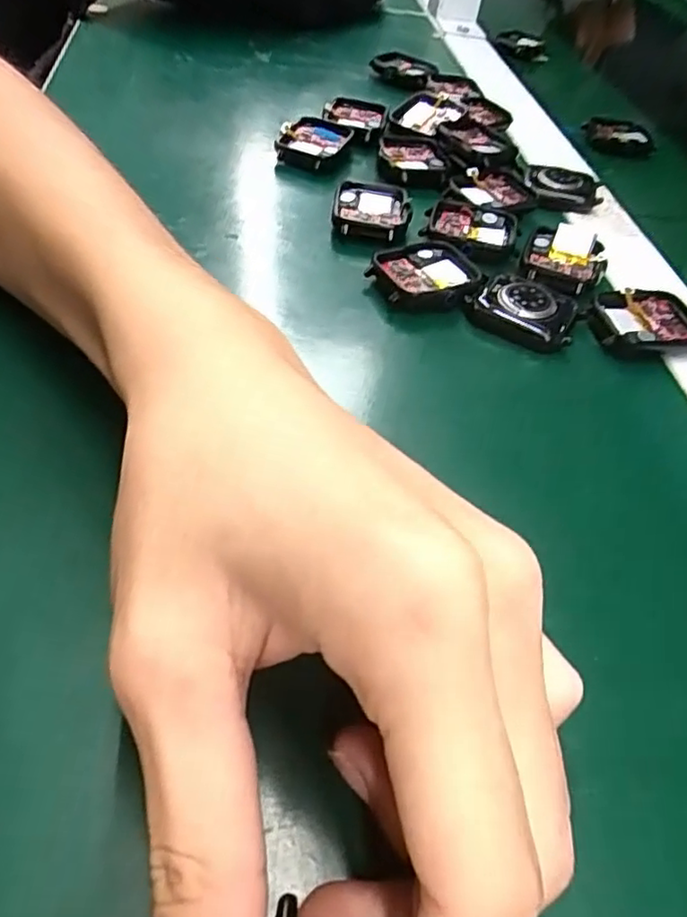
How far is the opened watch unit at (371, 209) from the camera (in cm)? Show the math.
Endpoints: (331, 213), (412, 213)
True size: about 4.0 cm
Size in pixels = 412 - 331 = 81 px
Focal length: about 630 px
Depth = focal length * true size / size in pixels = 630 * 4.0 / 81 = 31.1 cm
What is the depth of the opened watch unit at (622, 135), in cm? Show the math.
Endpoints: (581, 131), (654, 143)
True size: about 5.2 cm
Size in pixels = sqrt((654 - 581)^2 + (143 - 131)^2) = 74 px
Depth = focal length * true size / size in pixels = 630 * 5.2 / 74 = 44.3 cm
